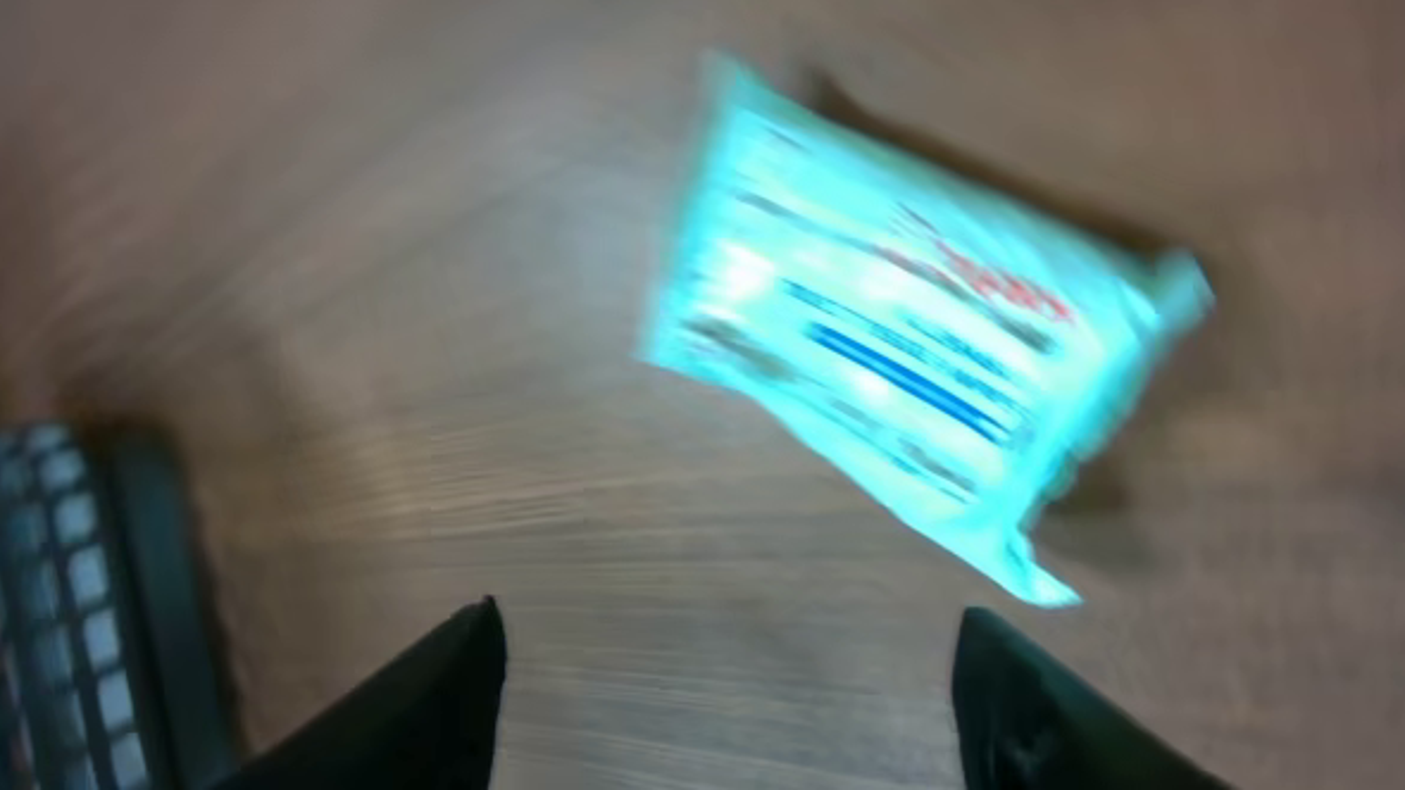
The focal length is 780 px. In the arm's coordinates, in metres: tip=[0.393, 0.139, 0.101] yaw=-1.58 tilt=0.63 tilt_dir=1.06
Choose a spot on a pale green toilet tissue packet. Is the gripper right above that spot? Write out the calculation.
Pale green toilet tissue packet: pixel (944, 334)
Spot straight below the gripper: (944, 476)
Offset right in the picture ~ 0.000 m
Offset up in the picture ~ 0.031 m
Picture right, in the arm's axes = (cos(yaw), sin(yaw)) = (cos(-1.58), sin(-1.58)) = (-0.009, -1.000)
Picture up, in the arm's axes = (-sin(yaw), cos(yaw)) = (1.000, -0.009)
Move = offset right * picture right + offset up * picture up = 0.000 * (-0.009, -1.000) + 0.031 * (1.000, -0.009) = (0.031, 0.000) m
New position = tip + move = (0.393, 0.139) + (0.031, 0.000) = (0.424, 0.139) m
Distance to move = sqrt(0.031**2 + 0.000**2) = 0.031 m
Lined up (within 0.02 m)? 0.031 >= 0.02, so no
